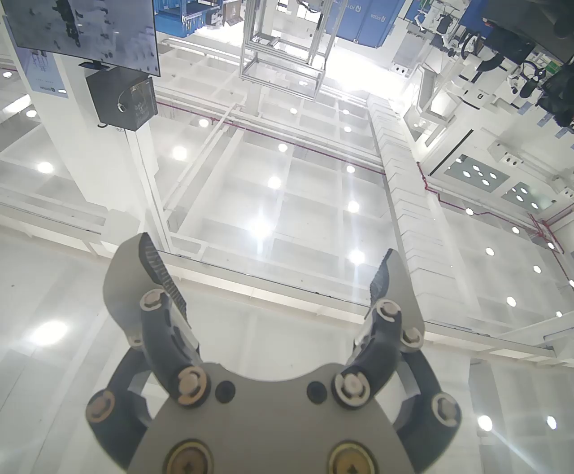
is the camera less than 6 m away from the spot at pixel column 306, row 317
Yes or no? yes
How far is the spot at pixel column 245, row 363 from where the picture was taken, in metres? 2.518 m
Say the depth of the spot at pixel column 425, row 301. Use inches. 107.8 in
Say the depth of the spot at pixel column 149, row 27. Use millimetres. 1033 mm
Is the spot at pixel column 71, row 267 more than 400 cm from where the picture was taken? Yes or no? no
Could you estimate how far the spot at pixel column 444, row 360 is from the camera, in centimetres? 280.2 cm
